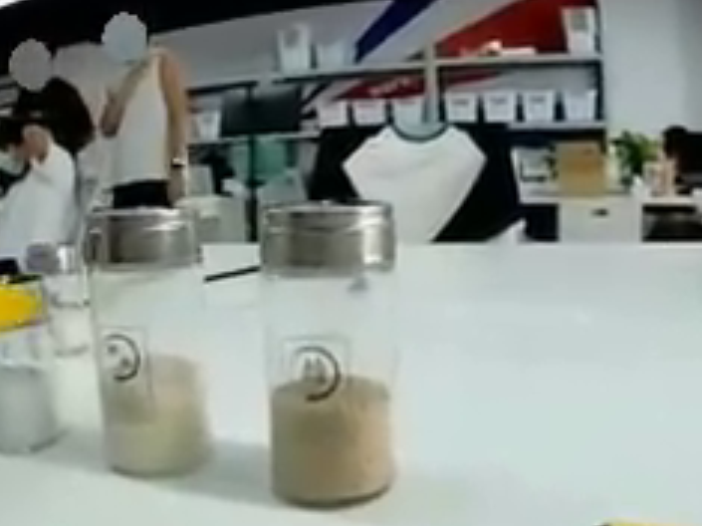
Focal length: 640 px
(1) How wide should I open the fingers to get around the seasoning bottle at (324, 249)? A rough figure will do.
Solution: It's about 5 cm across.
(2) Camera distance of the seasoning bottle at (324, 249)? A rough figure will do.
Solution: That's 23 cm.
